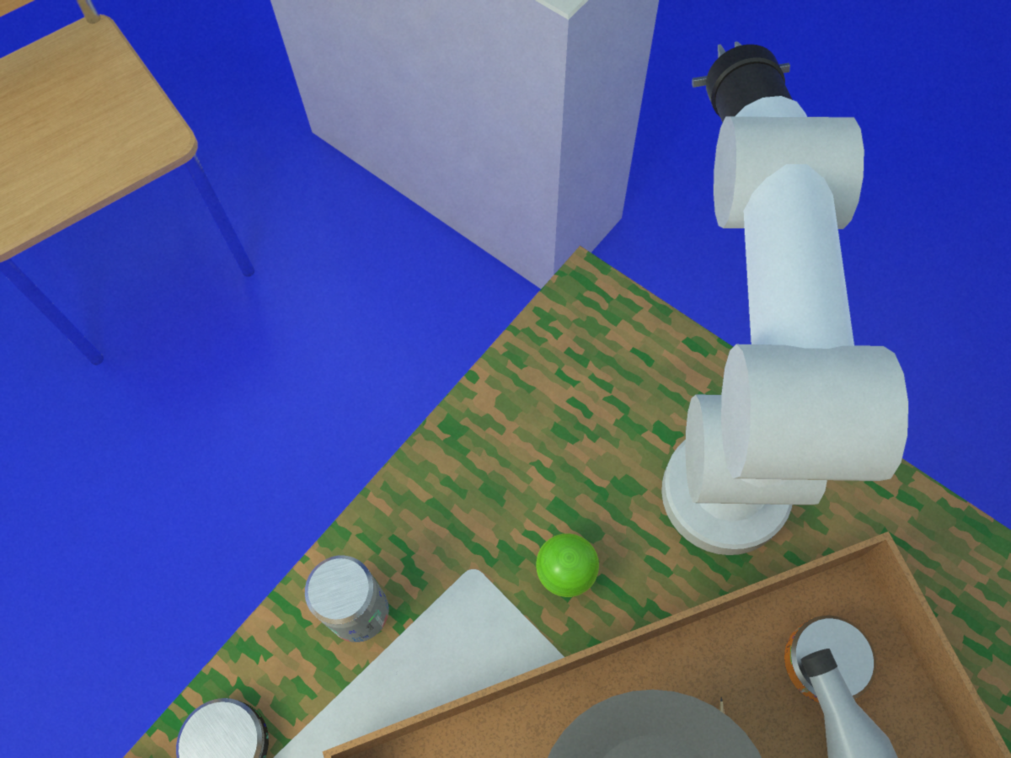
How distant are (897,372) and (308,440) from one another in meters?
1.48

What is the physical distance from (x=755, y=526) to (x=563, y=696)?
0.886 ft

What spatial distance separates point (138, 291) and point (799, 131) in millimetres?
1689

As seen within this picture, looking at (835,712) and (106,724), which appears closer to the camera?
(835,712)

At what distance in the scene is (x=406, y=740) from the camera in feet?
3.13

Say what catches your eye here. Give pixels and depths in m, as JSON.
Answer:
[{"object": "can", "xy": [842, 648], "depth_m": 0.951}]

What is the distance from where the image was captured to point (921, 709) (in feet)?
3.15

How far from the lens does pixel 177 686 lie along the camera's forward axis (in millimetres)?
1791

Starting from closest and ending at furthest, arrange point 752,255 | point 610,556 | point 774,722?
1. point 752,255
2. point 774,722
3. point 610,556

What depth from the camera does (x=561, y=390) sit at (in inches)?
43.85

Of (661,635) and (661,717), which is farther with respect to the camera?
(661,635)

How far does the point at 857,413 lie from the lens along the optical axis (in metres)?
0.69

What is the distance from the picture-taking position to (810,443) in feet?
2.29

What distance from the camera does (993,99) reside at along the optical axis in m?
2.32

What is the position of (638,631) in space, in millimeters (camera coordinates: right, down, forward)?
(130, 248, 925)

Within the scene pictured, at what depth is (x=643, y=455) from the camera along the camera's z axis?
1.08 meters

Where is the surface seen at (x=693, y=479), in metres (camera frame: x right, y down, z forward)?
(0.185, 0.099, 0.925)

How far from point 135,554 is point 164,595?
4.26 inches
